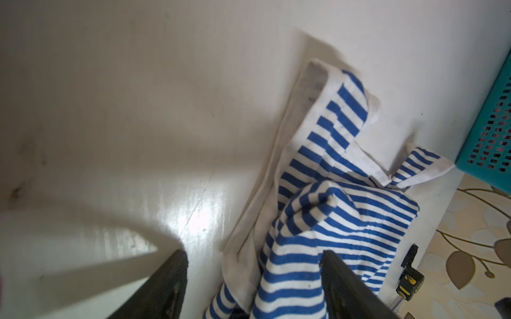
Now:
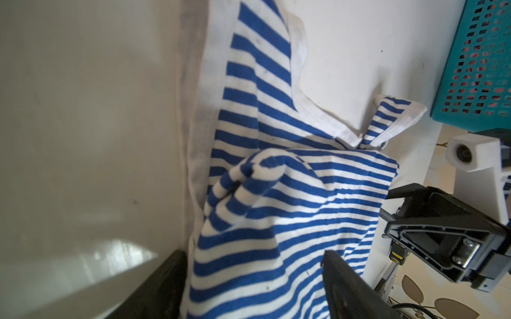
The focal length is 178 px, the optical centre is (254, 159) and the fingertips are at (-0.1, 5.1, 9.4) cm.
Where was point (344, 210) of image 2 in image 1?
[366, 240]
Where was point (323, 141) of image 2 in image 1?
[360, 177]
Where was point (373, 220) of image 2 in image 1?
[390, 254]
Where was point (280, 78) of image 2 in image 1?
[351, 133]
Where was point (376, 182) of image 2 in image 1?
[397, 220]
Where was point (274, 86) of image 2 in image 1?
[344, 138]
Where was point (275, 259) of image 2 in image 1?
[315, 265]
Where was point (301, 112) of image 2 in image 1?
[348, 152]
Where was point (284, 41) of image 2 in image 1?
[363, 110]
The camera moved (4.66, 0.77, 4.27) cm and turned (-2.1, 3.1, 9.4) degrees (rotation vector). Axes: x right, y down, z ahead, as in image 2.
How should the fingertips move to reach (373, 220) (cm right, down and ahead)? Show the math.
In image 1: (390, 254)
Lens distortion: small
With the camera's turn undone = (390, 254) rotated by (2.1, -3.1, -9.4) degrees = (386, 221)
Parallax in x = 386 - 373 = 13 px
Pixels from centre = 386 - 254 = 132 px
Depth = (focal length · move right - pixels from centre · move ahead) / parallax = (178 · 4.66 - 132 · 4.27) / 13 = (829.48 - 563.64) / 13 = 265.84 / 13 = 20.4 cm
Right of the camera ≈ 13.6 cm
Down from the camera ≈ 6.5 cm
Offset = (right, down, depth) - fingertips = (13.6, 6.5, 20.4) - (-0.1, 5.1, 9.4) = (13.7, 1.4, 11.0) cm
Between the fingers? no
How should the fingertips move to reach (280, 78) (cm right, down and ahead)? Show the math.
In image 1: (351, 133)
Lens distortion: small
With the camera's turn undone = (351, 133) rotated by (2.1, -3.1, -9.4) degrees = (334, 113)
Parallax in x = 334 - 280 = 54 px
Pixels from centre = 334 - 254 = 80 px
Depth = (focal length · move right - pixels from centre · move ahead) / parallax = (178 · 4.66 - 80 · 4.27) / 54 = (829.48 - 341.6) / 54 = 487.88 / 54 = 9.0 cm
Right of the camera ≈ 1.3 cm
Down from the camera ≈ -3.8 cm
Offset = (right, down, depth) - fingertips = (1.3, -3.8, 9.0) - (-0.1, 5.1, 9.4) = (1.4, -8.9, -0.4) cm
Between the fingers? no
